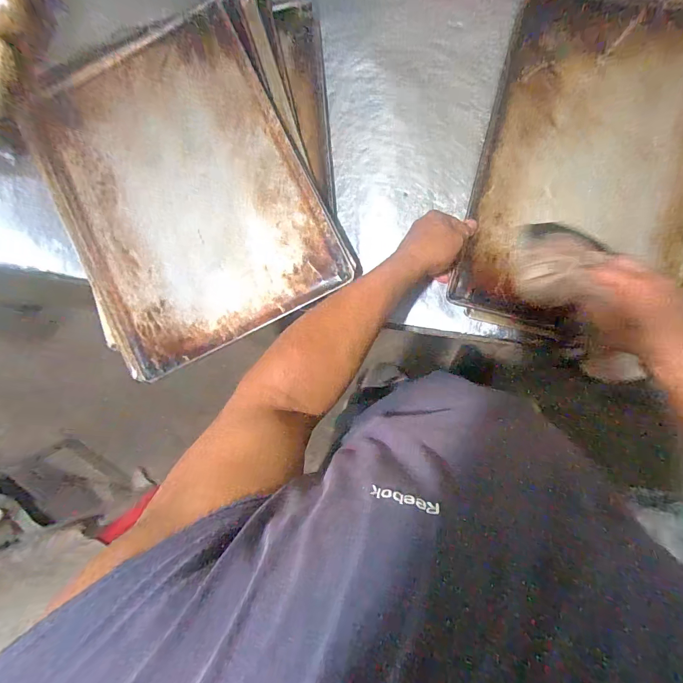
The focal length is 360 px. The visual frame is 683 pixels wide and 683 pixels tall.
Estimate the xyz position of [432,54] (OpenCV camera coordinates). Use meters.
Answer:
(0.131, -0.416, 0.494)

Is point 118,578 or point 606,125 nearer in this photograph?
point 118,578

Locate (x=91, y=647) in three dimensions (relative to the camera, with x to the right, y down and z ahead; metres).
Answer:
(-0.096, 0.118, 0.152)

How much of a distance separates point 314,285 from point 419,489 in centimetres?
33.0

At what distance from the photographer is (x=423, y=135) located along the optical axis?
1.651ft

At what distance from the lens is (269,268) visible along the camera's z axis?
1.662 ft

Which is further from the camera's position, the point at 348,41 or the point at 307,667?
the point at 348,41

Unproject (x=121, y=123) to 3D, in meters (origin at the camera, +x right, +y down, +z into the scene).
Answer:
(-0.320, -0.320, 0.536)

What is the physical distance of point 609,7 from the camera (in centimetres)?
44.1

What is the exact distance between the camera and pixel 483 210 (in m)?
0.480

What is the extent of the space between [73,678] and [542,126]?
2.118ft

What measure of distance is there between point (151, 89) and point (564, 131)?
1.932 feet

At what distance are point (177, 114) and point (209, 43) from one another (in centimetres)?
10.8

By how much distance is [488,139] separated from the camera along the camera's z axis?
0.475 meters

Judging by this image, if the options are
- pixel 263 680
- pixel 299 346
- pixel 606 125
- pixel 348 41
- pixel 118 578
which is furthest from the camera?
pixel 348 41

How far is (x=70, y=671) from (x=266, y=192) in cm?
48.6

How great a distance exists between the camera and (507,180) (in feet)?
1.559

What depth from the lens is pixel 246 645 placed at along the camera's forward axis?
0.148 m

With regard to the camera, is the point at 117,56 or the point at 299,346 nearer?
the point at 299,346

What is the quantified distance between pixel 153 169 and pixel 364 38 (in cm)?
36.6

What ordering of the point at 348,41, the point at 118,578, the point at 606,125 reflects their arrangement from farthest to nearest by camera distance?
1. the point at 348,41
2. the point at 606,125
3. the point at 118,578

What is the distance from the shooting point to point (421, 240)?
42.8 centimetres

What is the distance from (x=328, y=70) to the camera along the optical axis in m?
0.520
